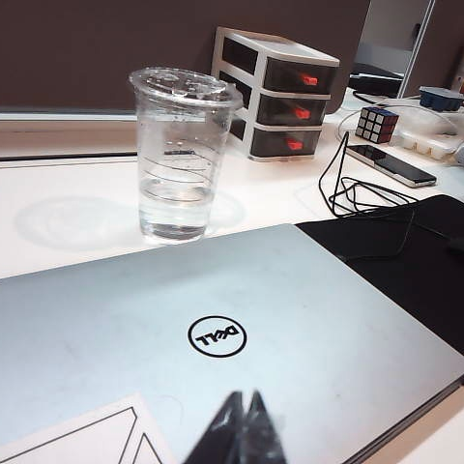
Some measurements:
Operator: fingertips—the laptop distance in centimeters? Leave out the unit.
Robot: 22.0
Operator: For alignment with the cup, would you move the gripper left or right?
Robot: left
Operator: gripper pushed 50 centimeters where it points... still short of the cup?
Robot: no
